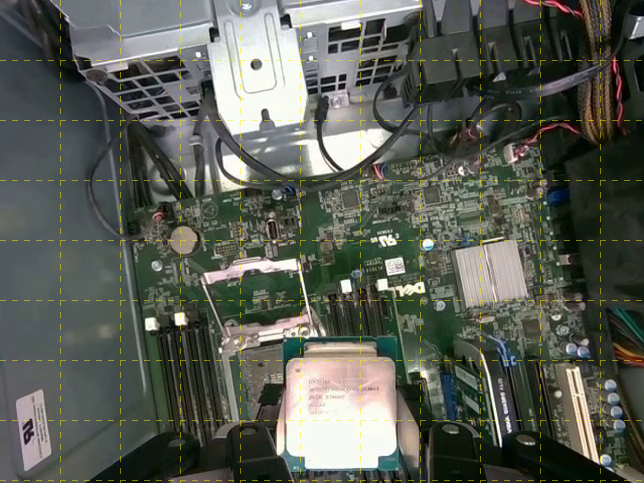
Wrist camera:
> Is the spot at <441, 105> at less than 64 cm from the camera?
Yes.
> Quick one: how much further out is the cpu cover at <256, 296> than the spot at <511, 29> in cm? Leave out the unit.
6.6
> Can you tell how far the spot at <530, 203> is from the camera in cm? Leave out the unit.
28.6
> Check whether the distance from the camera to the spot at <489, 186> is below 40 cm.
Yes.
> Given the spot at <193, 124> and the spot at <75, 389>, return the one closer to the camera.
spot at <75, 389>
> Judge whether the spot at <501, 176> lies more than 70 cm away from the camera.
No.
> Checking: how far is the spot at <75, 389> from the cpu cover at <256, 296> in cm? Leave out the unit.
12.1
